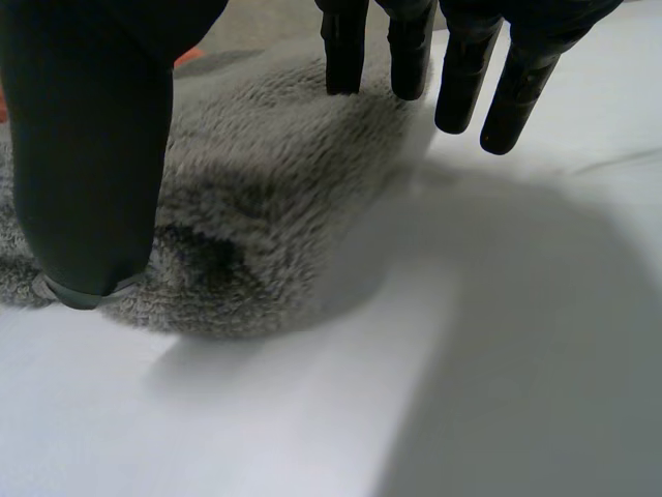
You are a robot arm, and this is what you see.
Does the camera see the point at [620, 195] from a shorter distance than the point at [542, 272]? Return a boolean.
false

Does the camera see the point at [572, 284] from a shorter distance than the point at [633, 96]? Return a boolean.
true

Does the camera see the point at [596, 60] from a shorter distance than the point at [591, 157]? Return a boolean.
false

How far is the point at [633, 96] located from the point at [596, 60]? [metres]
roughly 0.086 m

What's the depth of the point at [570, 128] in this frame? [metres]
roughly 0.201 m

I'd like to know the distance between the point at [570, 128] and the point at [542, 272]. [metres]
roughly 0.116 m

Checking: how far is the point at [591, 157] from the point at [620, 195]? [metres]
roughly 0.034 m

